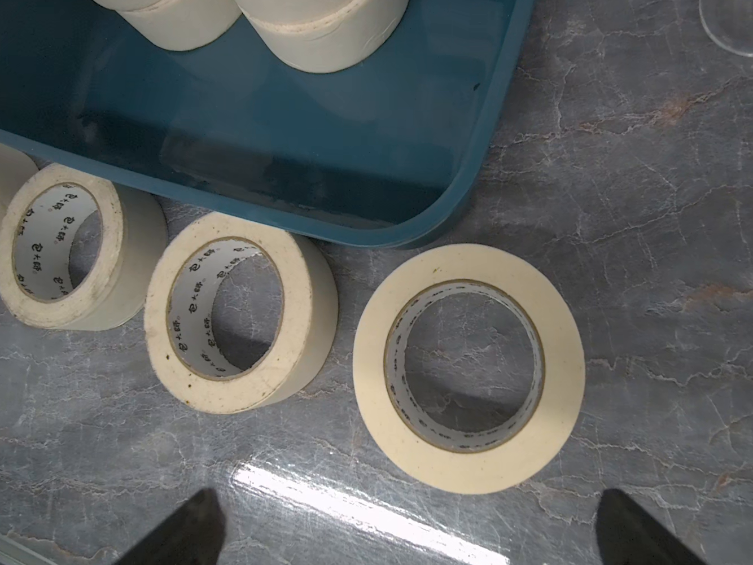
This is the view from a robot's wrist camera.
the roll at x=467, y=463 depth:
7.2in.
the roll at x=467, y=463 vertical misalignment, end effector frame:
Down by 2.4in.
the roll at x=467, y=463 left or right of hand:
Right.
